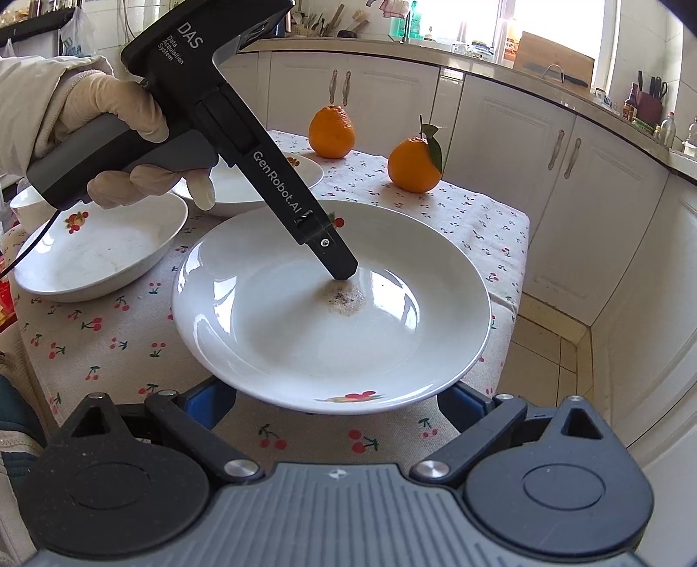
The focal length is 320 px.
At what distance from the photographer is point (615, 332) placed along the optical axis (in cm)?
75.0

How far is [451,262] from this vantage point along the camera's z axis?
183 mm

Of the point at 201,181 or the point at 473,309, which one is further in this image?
the point at 201,181

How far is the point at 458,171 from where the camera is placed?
1005mm

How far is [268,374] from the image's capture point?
13.6 centimetres

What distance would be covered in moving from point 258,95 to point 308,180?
4.039ft

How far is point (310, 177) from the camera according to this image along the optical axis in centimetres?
37.1

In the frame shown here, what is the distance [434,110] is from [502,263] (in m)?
0.860

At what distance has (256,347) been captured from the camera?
5.97 inches

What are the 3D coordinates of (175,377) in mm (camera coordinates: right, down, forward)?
(-96, 46, 173)

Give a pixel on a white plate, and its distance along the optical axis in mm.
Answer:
(305, 332), 161 mm

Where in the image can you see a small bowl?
(25, 205)

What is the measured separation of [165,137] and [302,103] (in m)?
1.267

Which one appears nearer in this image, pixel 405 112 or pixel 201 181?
pixel 201 181

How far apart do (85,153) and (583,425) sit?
24.9 centimetres

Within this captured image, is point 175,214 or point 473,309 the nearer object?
point 473,309

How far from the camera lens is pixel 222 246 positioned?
0.188 meters

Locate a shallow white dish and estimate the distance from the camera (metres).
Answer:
(100,247), 0.251 metres

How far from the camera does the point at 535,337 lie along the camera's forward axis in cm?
104.0

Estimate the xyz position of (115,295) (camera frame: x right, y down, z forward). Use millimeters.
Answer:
(-172, -3, 209)

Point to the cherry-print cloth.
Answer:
(109, 344)
